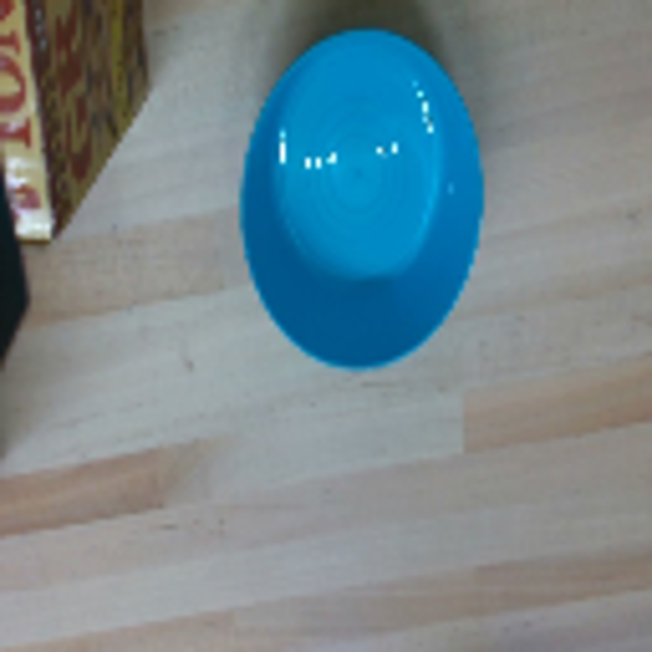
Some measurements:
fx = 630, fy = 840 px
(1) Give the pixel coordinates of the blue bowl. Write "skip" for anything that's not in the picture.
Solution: (364, 196)
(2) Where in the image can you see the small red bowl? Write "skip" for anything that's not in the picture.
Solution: skip
